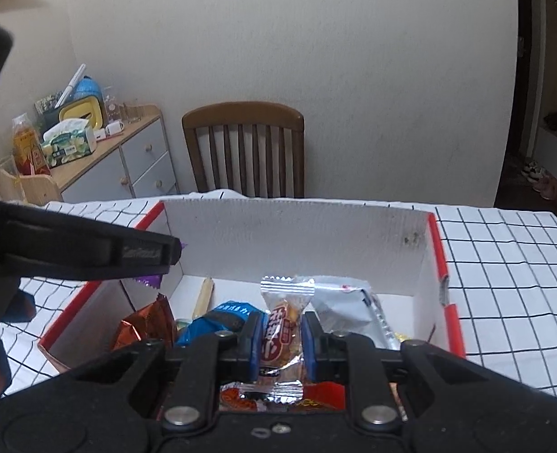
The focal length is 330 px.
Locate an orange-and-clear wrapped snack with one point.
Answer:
(284,329)

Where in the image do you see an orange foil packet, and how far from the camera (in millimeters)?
(144, 322), 259 millimeters

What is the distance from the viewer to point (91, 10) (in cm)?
89.4

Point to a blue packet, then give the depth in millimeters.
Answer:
(221, 317), 231 millimeters

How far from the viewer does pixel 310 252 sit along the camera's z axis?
0.338 meters

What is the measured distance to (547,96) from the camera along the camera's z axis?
196.7cm

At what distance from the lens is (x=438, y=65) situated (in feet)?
2.991

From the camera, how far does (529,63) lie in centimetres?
198.2

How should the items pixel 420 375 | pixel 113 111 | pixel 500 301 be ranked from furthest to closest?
pixel 113 111, pixel 500 301, pixel 420 375

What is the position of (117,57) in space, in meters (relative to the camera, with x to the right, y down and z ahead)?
(-0.586, -0.618, 1.005)

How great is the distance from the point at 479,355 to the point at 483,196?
1105 millimetres

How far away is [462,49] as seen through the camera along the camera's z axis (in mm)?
862

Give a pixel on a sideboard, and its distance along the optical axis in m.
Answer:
(110, 159), 0.835 m

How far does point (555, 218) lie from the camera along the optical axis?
0.429 metres

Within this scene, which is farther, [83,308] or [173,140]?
[173,140]

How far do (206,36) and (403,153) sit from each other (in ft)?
2.558

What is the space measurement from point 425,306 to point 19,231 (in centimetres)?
28.7

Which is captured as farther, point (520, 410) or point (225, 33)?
point (225, 33)

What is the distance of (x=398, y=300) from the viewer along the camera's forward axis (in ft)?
1.095

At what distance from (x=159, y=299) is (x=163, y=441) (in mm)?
238

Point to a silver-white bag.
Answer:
(343,303)

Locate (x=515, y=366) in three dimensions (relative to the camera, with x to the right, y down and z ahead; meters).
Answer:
(0.228, 0.132, 0.241)
